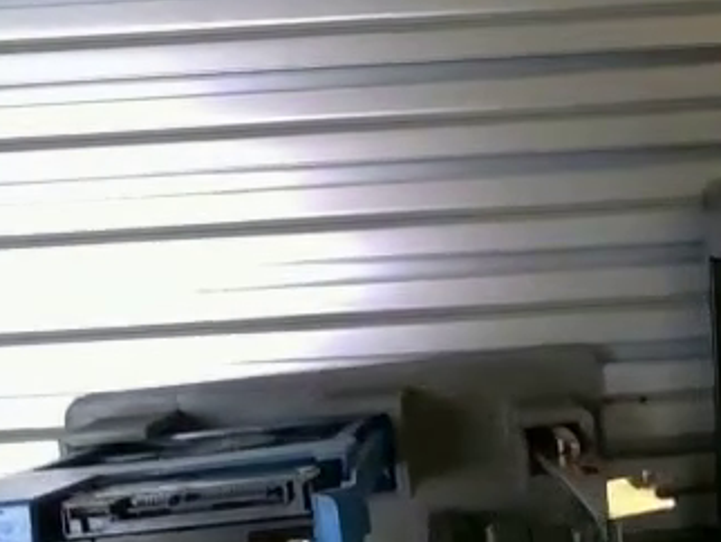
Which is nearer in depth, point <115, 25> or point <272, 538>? point <272, 538>
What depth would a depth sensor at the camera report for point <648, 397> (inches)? 13.9 in
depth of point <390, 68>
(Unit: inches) 14.3 in
